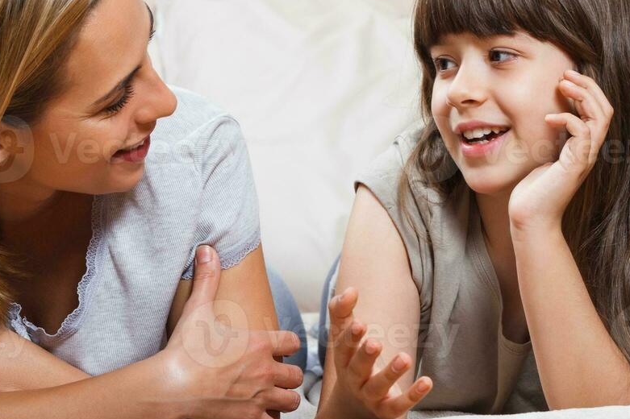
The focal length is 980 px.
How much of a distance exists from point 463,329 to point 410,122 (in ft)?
1.84

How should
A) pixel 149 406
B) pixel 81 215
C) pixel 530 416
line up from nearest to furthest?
pixel 530 416
pixel 149 406
pixel 81 215

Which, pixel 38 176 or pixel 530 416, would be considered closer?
pixel 530 416

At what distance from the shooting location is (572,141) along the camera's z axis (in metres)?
1.08

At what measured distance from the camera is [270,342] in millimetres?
1093

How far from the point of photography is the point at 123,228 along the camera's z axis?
114cm

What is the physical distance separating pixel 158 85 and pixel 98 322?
0.97ft

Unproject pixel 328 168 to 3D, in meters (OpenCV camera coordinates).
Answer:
(0.02, -0.08, 1.80)

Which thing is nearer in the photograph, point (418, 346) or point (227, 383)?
point (227, 383)

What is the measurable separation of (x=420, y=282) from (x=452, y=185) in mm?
133

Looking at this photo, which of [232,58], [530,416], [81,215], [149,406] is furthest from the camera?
[232,58]

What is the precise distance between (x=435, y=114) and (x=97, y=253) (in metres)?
0.43

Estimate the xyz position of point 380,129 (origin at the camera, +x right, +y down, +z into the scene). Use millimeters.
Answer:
(121, -150, 1823)

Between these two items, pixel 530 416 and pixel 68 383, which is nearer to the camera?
pixel 530 416

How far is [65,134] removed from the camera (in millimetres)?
994

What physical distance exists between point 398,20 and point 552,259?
994 millimetres

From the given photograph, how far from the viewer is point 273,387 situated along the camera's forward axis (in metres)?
1.09

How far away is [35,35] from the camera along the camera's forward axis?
93cm

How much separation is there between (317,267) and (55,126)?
832 millimetres

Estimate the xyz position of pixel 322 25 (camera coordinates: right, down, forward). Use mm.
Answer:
(14, -363, 1909)

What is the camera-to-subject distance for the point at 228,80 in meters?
1.85

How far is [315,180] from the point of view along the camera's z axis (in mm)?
1782

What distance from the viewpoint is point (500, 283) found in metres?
1.27
